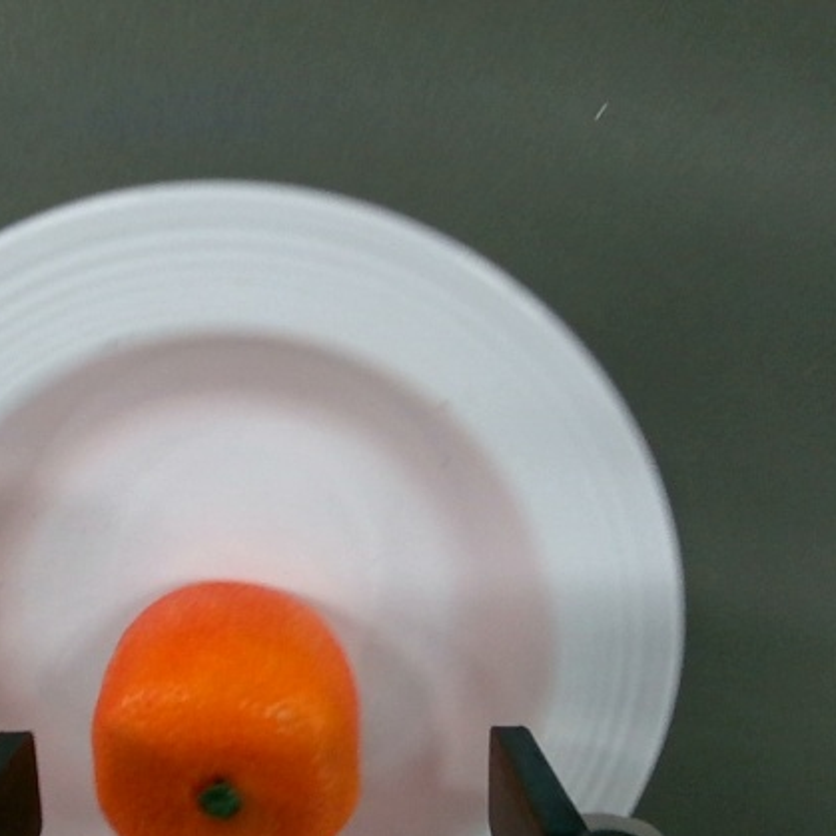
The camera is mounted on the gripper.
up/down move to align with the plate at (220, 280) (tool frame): Up 10.7cm
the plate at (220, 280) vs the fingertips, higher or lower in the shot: Higher
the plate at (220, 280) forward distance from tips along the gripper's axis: 1.8cm
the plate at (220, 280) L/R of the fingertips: Left
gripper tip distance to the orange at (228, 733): 1.7cm
